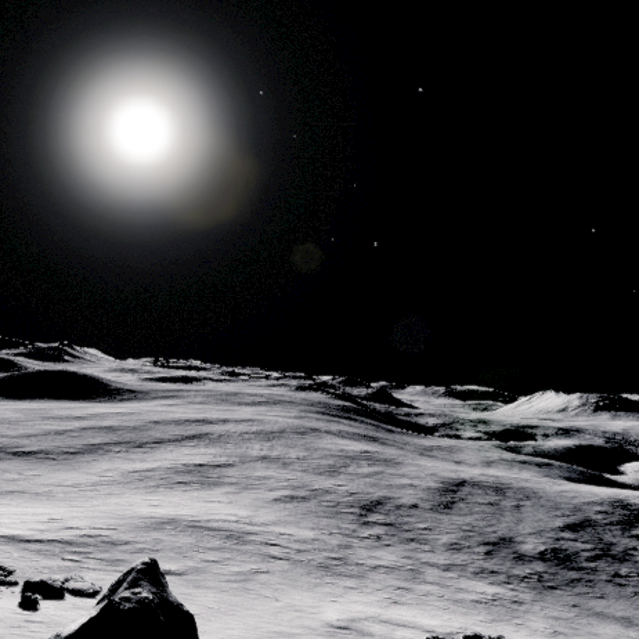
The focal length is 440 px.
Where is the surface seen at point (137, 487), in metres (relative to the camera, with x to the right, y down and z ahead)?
(-17.11, 16.18, 44.85)

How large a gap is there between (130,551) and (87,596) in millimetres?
7294

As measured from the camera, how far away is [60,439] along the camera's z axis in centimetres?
7028

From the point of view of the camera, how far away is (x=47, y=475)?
50936 millimetres

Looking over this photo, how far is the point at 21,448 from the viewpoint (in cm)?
6293

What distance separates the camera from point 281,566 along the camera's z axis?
77.6 feet

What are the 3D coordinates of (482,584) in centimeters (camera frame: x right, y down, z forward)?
(1034, 1673, 2815)

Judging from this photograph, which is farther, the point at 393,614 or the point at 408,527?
the point at 408,527

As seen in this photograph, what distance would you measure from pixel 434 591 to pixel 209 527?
45.6 ft

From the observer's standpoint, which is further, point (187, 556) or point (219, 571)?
point (187, 556)

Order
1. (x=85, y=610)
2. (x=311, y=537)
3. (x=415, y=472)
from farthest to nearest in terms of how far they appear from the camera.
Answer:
(x=415, y=472), (x=311, y=537), (x=85, y=610)

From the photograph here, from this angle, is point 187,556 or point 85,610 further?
point 187,556

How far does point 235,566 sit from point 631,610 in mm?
24702

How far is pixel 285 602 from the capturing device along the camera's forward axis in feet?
61.9

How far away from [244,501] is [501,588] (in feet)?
70.2

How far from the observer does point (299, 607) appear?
60.5 ft

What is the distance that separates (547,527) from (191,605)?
36.9m

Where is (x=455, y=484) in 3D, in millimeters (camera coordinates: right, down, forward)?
(16746, 20229, 53817)

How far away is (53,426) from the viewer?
80703 mm

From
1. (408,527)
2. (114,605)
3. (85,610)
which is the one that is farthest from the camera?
(408,527)

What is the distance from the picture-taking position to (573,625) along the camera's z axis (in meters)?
23.9

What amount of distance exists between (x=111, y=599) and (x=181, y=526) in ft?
76.5

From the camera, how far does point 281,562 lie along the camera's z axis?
24343mm
